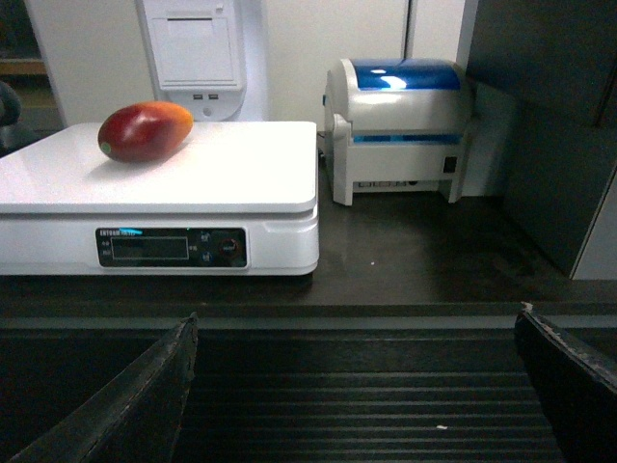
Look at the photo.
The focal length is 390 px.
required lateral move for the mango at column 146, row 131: left
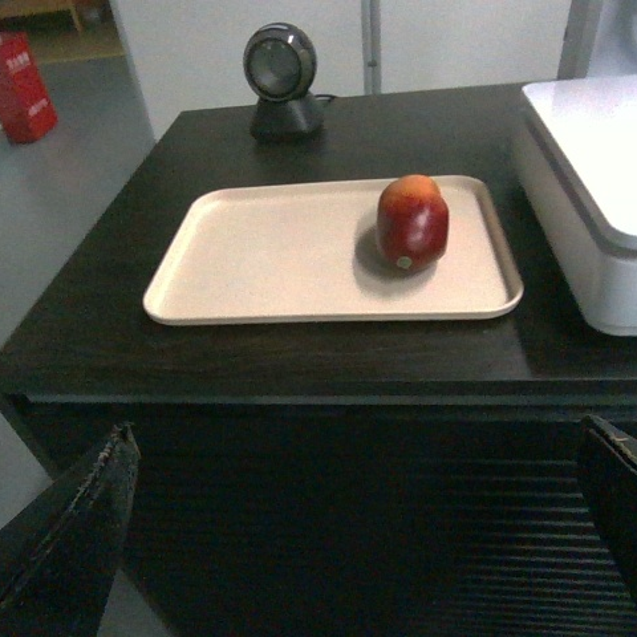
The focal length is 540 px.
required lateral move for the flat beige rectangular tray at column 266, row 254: left
